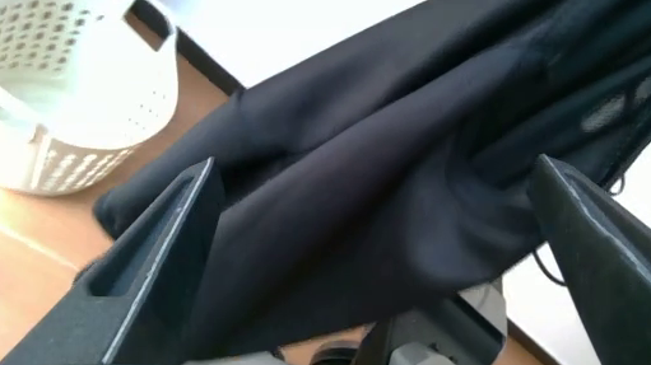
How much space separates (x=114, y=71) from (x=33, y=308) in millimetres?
622

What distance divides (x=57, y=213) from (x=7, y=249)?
0.451ft

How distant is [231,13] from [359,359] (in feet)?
4.299

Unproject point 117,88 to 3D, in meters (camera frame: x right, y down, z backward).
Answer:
(-0.577, -0.262, -1.174)

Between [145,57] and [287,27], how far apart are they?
0.470m

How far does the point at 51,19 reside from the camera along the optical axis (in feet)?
3.310

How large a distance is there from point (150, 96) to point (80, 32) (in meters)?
0.219

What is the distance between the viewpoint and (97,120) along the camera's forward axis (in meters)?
1.211

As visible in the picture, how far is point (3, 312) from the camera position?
2.967 feet

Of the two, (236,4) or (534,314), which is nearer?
(236,4)

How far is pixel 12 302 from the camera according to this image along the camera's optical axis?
922 millimetres

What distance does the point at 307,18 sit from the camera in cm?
133.2

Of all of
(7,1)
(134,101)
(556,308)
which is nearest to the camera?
(7,1)

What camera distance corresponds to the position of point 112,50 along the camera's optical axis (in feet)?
3.625

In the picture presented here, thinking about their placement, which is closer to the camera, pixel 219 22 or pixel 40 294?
pixel 40 294

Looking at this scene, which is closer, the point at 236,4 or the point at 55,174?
the point at 55,174

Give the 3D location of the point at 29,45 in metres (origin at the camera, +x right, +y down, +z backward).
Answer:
(-0.718, -0.335, -1.036)

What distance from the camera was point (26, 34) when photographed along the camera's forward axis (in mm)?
1000

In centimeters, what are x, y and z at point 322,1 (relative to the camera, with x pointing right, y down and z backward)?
(-0.8, -56.0, -128.3)

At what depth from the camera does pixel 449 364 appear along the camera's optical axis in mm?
372

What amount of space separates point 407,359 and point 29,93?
119.8cm

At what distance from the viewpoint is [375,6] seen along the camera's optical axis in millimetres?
1250

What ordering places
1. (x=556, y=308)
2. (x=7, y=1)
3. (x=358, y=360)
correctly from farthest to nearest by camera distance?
(x=556, y=308), (x=7, y=1), (x=358, y=360)
